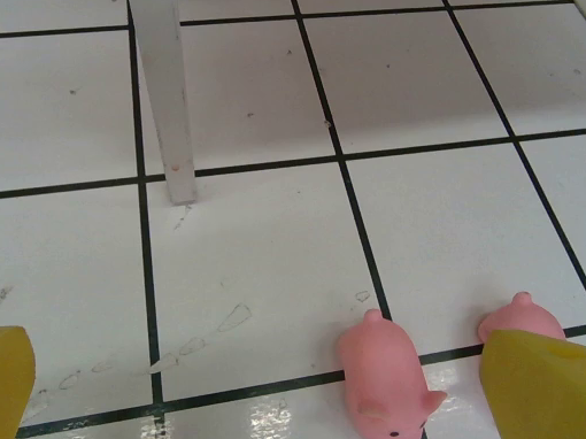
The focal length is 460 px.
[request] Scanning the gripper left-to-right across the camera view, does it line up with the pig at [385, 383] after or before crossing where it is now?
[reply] after
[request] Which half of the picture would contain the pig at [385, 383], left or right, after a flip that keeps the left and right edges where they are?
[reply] right
